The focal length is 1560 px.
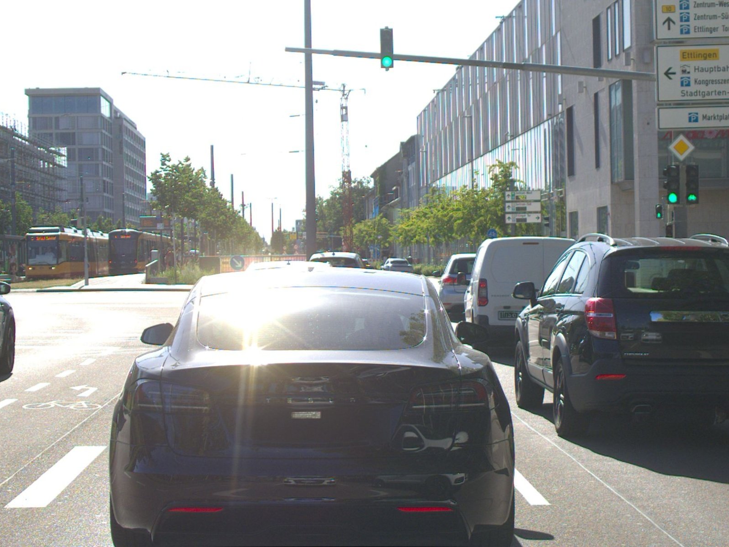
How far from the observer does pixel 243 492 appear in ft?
22.4

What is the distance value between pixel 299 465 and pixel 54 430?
7.19 metres

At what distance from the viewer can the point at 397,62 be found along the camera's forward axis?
31925 mm

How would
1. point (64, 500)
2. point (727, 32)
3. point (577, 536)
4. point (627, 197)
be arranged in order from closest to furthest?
point (577, 536) → point (64, 500) → point (727, 32) → point (627, 197)

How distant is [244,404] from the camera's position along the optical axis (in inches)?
269

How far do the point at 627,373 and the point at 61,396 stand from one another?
6.98 meters

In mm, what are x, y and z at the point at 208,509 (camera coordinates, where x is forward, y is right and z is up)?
(6761, -676, -1017)

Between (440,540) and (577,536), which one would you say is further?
(577,536)

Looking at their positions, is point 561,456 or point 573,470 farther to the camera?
point 561,456

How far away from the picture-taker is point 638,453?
488 inches

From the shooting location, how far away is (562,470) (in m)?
11.1

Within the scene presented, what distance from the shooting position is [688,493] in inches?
406

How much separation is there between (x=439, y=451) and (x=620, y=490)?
3777 mm

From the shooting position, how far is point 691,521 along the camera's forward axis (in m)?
9.15

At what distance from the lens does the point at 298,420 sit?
6.77 metres

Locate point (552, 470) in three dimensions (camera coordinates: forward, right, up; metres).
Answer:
(11.12, 1.33, -1.39)

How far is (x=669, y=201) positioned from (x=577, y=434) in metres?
55.1

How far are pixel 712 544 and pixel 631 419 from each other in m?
3.88

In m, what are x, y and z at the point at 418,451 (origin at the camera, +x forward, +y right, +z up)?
(6.70, 0.23, -0.76)

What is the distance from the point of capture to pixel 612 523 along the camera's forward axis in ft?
29.4

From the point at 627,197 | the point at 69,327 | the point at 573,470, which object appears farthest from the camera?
the point at 627,197

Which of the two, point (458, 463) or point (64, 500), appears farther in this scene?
point (64, 500)

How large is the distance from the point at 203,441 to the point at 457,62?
2611 cm
